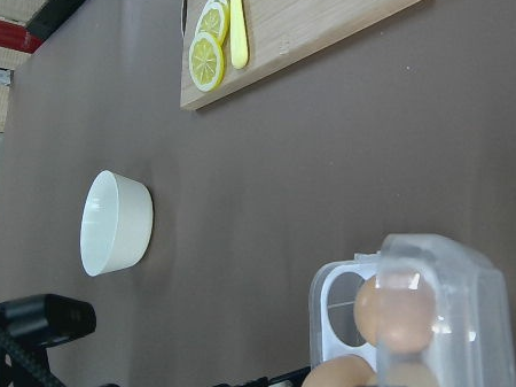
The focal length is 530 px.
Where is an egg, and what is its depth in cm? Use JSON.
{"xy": [330, 382], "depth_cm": 26.1}
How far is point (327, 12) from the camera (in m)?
0.399
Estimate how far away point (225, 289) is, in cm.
47.3
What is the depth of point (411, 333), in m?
0.204
